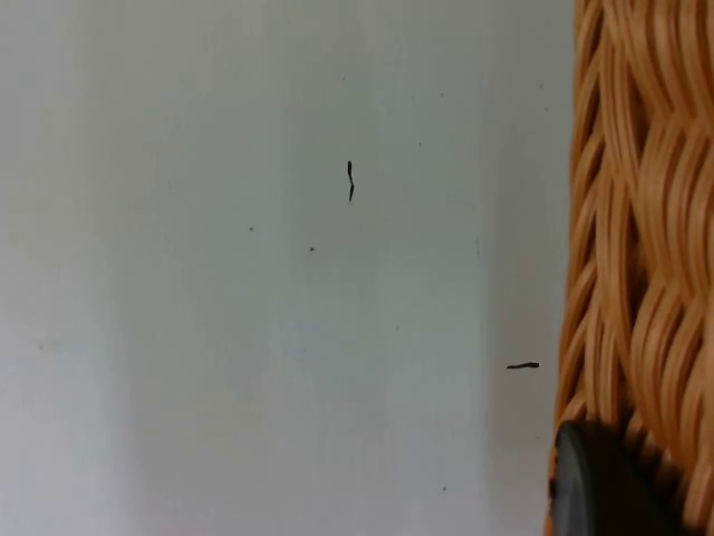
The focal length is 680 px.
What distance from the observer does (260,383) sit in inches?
9.18

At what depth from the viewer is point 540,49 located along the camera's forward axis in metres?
0.247

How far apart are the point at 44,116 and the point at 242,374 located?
0.328 ft

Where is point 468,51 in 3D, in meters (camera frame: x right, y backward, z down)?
(0.037, -0.238, -0.079)

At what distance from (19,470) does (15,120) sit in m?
0.106

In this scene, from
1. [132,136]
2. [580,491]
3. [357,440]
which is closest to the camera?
[580,491]

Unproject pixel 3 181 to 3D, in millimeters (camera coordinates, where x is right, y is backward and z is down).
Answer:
(-105, -202, -29)

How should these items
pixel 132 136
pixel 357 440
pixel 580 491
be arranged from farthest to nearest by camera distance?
pixel 357 440
pixel 132 136
pixel 580 491

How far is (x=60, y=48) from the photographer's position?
203 millimetres

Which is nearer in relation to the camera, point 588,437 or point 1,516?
point 588,437

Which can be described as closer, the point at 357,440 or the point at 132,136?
the point at 132,136

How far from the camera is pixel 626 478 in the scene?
0.099 meters

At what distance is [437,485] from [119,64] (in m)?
0.182

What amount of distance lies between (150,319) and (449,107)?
12.4 centimetres

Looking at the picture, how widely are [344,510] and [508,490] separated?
0.066 m

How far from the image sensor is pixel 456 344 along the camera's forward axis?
253 millimetres

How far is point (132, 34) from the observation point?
208mm

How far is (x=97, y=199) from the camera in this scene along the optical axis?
0.211 m

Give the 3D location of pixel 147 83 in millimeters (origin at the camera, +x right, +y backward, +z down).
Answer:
(-65, -211, -60)

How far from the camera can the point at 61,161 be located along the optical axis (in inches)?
8.13

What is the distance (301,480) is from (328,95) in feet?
0.438

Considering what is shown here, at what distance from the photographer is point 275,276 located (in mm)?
231
